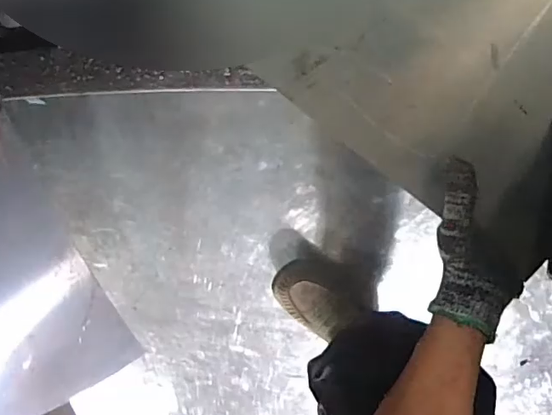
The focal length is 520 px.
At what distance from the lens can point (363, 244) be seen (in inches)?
33.92

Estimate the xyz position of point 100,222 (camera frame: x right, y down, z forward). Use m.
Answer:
(-0.331, 0.025, 0.935)

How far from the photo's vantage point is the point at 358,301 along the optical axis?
90.1 cm

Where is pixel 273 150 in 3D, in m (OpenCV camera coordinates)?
(-0.005, -0.087, 0.810)

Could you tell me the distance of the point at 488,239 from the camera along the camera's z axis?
0.432 metres

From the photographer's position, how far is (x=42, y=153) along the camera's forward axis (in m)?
0.852

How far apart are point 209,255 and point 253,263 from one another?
8.3cm

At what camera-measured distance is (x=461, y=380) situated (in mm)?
409

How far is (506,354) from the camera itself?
93.4 cm

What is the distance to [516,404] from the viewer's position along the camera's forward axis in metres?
0.975

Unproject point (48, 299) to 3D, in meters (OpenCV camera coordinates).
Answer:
(-0.373, 0.136, 0.766)

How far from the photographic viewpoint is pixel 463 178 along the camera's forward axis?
16.56 inches

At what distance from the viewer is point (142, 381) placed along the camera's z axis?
3.660ft
